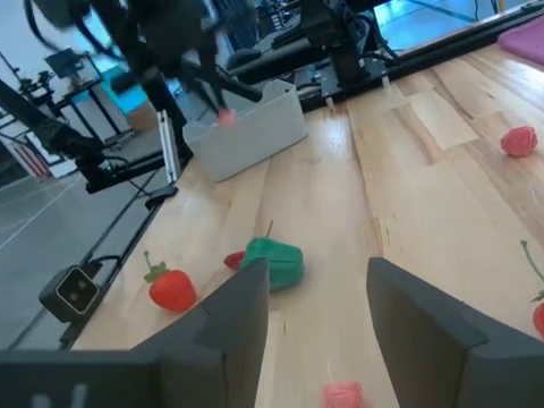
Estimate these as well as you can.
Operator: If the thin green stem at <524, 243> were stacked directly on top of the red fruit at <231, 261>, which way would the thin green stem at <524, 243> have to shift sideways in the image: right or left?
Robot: Left.
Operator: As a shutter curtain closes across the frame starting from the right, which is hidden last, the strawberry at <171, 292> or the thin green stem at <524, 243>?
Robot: The strawberry.
